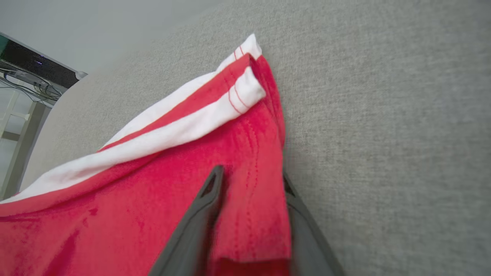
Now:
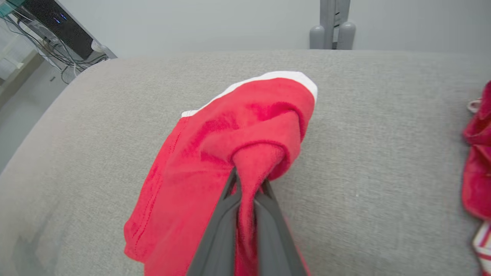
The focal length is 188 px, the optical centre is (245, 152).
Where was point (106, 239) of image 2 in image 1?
out of view
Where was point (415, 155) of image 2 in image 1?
out of view
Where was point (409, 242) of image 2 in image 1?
out of view
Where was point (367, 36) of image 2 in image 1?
out of view
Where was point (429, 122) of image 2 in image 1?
out of view
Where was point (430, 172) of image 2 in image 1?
out of view
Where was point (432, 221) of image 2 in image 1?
out of view
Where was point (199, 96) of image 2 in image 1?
[150, 94]
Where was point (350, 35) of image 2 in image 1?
out of view
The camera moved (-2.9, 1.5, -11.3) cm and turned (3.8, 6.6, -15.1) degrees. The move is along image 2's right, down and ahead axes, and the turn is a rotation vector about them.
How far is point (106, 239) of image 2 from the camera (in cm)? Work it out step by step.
In image 1: out of view, so can't triangulate
Depth ≈ 22.5 cm
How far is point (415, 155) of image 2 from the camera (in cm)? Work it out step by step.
In image 1: out of view, so can't triangulate
Depth ≈ 16.2 cm
